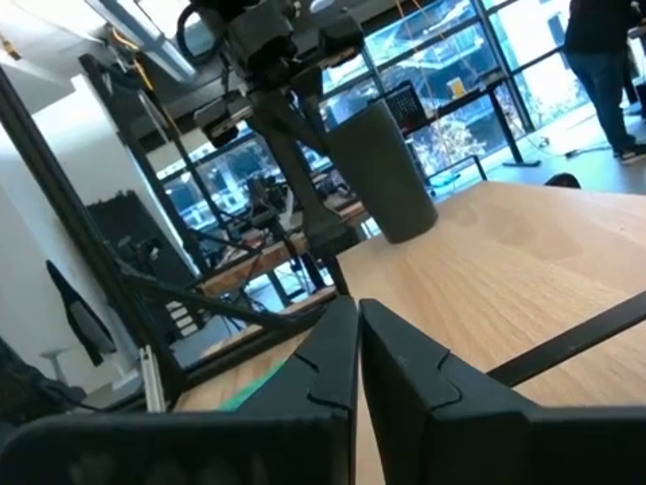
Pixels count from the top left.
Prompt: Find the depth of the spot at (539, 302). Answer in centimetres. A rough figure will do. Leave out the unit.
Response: 22

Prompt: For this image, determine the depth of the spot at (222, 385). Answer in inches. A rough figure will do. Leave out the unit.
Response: 28

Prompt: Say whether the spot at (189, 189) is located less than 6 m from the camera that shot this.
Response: yes

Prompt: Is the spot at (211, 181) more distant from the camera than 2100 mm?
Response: yes

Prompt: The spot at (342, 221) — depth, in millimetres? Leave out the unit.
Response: 736

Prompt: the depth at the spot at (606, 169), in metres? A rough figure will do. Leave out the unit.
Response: 3.18

